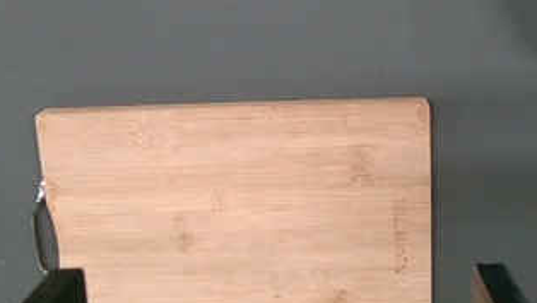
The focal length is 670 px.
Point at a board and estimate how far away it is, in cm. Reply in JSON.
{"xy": [238, 231], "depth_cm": 57.1}
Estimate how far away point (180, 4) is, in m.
0.548
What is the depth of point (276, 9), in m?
0.547
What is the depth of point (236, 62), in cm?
55.6
